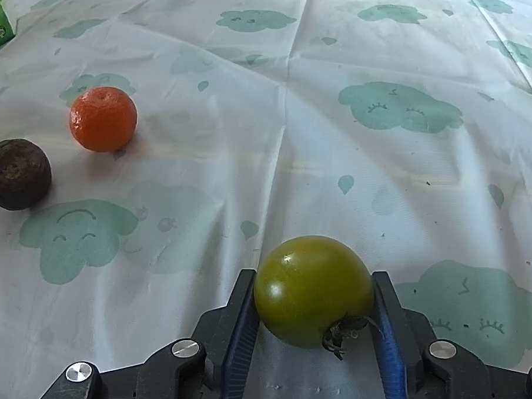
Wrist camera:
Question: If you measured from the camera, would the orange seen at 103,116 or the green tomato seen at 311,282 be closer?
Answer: It's the green tomato.

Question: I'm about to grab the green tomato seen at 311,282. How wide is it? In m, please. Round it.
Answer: It's about 0.03 m across.

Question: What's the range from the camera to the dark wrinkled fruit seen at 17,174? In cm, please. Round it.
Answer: The camera is 14 cm from the dark wrinkled fruit seen at 17,174.

